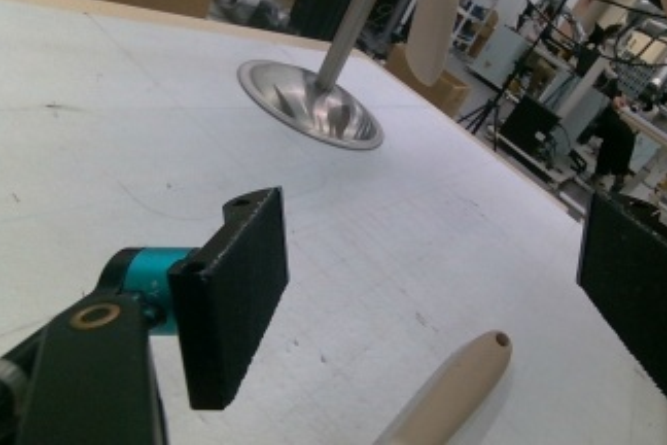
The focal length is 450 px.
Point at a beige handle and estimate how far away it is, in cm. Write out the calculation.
Pixel: (466, 378)
Endpoints: (432, 380), (471, 413)
Apparent span = √((471 - 432)² + (413 - 380)²) = 51 px
Physical span ≈ 2.2 cm
Distance from the camera = focal length · physical span / apparent span = 450 · 2.2 / 51 = 19.4 cm
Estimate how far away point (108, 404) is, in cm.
4.7
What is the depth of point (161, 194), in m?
0.230
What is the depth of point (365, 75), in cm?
60.6
